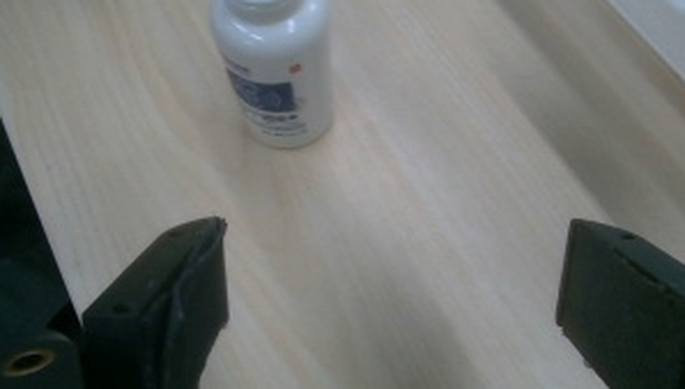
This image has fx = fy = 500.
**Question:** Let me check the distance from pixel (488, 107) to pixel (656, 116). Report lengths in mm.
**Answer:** ~58 mm.

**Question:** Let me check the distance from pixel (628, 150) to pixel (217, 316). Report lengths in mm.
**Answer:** ~146 mm.

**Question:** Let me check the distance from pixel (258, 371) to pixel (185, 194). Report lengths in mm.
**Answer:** ~61 mm.

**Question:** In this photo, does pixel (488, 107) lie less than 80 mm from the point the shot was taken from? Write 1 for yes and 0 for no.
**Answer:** 0

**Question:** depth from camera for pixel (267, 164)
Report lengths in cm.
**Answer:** ~16.7 cm.

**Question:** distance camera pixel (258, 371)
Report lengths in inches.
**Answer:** ~5.6 in.

